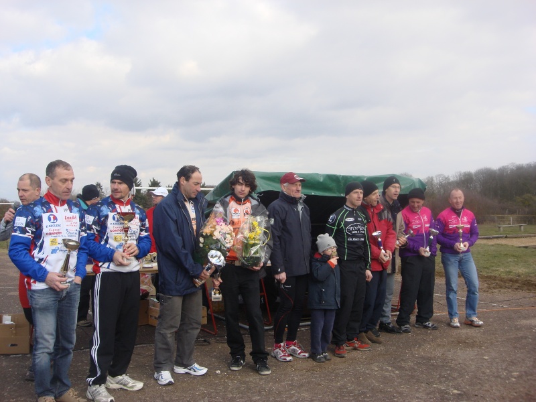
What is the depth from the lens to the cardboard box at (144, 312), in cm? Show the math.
Edge pixels: (143, 299), (143, 325)
Actual size across the line of sight: about 37.6 cm
Size in pixels = 325 - 299 = 26 px
Focal length: about 450 px
Depth = focal length * actual size / size in pixels = 450 * 37.6 / 26 = 650.8 cm
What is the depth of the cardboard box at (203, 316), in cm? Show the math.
Edge pixels: (204, 305), (204, 325)
Actual size across the line of sight: about 27.3 cm
Size in pixels = 325 - 305 = 20 px
Depth = focal length * actual size / size in pixels = 450 * 27.3 / 20 = 614.2 cm
